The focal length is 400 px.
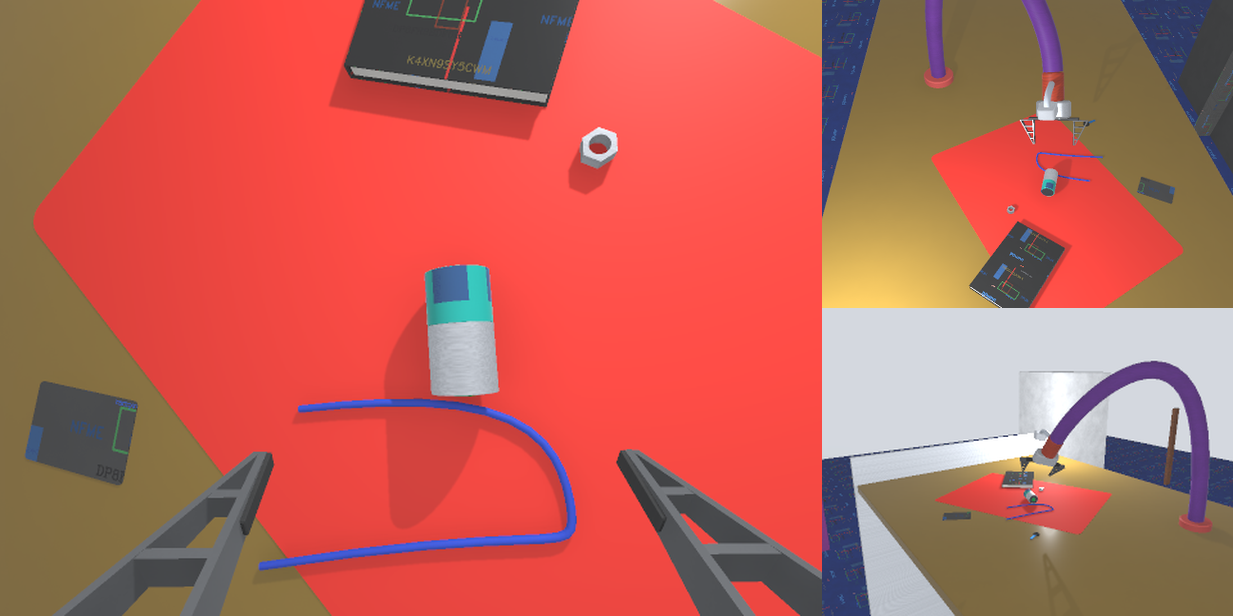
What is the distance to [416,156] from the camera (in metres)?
0.236

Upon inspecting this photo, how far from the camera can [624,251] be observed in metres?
0.203

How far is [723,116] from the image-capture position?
200 millimetres

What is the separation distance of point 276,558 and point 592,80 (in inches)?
12.52

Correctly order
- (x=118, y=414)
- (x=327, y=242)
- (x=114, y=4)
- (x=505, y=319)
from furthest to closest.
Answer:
(x=114, y=4), (x=118, y=414), (x=327, y=242), (x=505, y=319)

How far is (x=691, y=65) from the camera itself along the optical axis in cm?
20.6

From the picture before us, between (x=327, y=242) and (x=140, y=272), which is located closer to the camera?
(x=327, y=242)

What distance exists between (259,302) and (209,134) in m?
0.125

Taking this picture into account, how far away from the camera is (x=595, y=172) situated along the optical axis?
211 millimetres

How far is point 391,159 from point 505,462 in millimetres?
181

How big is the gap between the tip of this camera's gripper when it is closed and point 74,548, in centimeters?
30.1

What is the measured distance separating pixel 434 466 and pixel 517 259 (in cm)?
11.9

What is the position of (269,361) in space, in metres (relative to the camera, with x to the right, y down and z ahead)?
(-0.086, 0.032, 0.243)

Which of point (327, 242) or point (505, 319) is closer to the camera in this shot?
point (505, 319)

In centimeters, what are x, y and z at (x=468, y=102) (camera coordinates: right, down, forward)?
(3.4, -11.9, 23.2)

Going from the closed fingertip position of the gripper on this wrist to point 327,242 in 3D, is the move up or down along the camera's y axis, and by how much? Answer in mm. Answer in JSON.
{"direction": "up", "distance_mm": 78}

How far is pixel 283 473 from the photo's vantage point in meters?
0.233

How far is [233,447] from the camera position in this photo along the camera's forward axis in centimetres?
24.2

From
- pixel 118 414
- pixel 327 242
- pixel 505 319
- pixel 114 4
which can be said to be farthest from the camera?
pixel 114 4

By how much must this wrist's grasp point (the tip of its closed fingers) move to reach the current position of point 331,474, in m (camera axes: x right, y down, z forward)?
(-0.054, 0.055, 0.121)

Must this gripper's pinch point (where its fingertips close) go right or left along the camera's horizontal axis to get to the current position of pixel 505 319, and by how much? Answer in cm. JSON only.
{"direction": "right", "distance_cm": 4.1}

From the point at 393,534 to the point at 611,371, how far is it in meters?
0.141

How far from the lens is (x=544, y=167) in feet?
0.714

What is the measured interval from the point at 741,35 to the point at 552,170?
0.111m

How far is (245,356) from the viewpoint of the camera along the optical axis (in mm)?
247

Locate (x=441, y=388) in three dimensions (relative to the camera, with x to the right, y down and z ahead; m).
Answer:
(0.014, 0.038, 0.187)
